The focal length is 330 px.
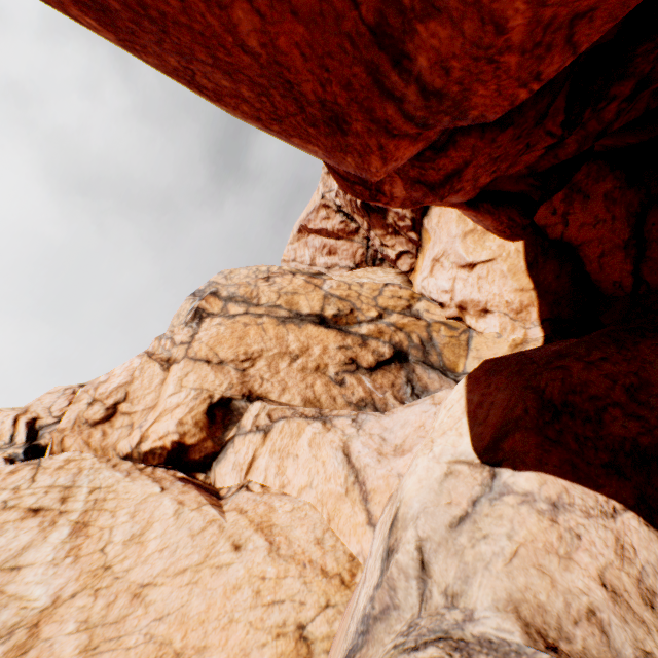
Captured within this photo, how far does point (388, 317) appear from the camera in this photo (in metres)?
21.1

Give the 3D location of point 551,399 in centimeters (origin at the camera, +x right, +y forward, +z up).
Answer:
(276, 408, -87)

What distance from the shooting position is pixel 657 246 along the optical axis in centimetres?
1325

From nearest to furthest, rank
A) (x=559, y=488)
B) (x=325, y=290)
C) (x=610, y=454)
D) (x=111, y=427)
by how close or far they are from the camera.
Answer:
(x=559, y=488) < (x=610, y=454) < (x=111, y=427) < (x=325, y=290)

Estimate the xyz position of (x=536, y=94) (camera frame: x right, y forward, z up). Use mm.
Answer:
(2229, 3539, 2527)

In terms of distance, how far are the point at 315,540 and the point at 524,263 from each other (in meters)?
16.8

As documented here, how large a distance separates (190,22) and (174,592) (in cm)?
1102

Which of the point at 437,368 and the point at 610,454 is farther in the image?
the point at 437,368

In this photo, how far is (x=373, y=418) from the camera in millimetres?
12391

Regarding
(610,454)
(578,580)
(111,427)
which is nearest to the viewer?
(578,580)

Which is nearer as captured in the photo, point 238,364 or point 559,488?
point 559,488

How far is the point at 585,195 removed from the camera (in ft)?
48.5

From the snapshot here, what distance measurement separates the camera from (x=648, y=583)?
10.5 feet

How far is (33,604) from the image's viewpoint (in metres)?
8.66

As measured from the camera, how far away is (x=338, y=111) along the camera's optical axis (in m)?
2.63

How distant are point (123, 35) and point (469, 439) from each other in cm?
530

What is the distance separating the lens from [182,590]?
27.1 ft

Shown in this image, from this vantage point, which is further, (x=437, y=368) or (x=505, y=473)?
(x=437, y=368)

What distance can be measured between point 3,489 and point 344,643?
14.7 meters

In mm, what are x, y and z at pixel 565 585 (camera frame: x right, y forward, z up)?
(2290, 3180, -2479)

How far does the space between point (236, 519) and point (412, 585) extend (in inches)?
309

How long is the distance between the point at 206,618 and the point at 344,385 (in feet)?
36.9

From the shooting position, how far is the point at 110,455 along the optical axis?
16141mm
